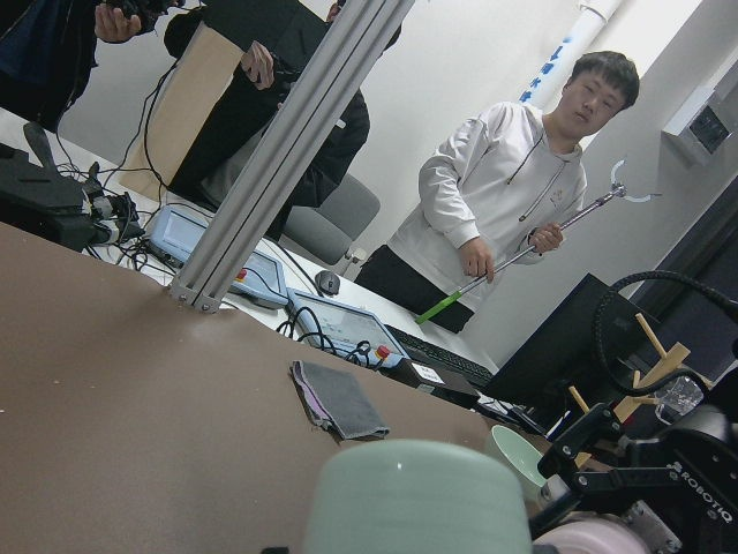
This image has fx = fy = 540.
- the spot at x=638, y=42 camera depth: 93.9 inches
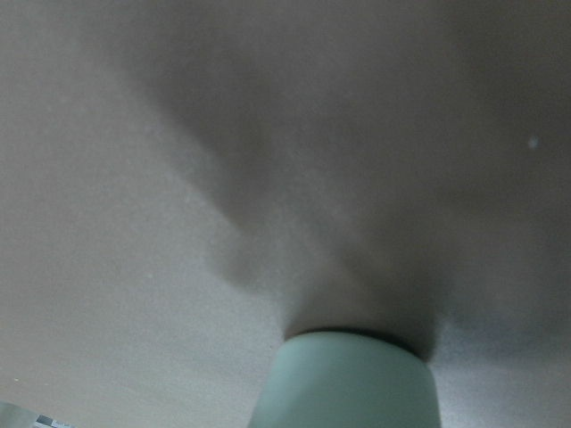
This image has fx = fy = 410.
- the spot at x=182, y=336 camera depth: 7.0 inches
